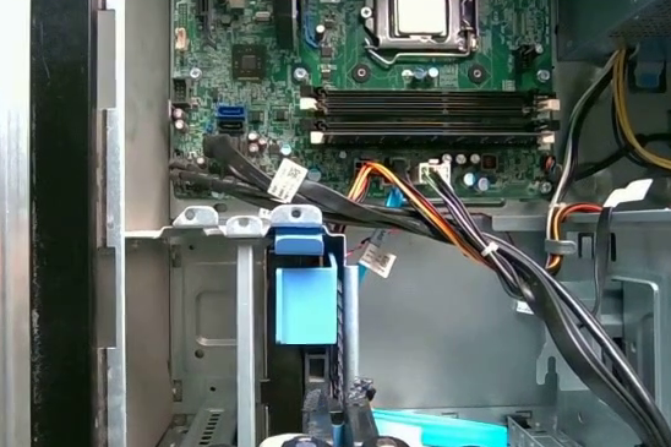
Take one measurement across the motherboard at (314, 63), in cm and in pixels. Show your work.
Physical size ≈ 24.5 cm
Opposite edges: (173, 63), (551, 63)
Size in pixels = 551 − 173 = 378 px
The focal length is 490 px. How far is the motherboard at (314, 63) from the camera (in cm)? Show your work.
Distance = focal length × physical size / size in pixels = 490 × 24.5 / 378 = 31.8 cm
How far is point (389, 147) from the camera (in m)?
0.306
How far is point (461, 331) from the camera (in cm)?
32.9
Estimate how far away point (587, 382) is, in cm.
20.7
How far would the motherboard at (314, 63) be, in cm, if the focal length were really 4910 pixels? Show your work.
Distance = focal length × physical size / size in pixels = 4910 × 24.5 / 378 = 318.2 cm
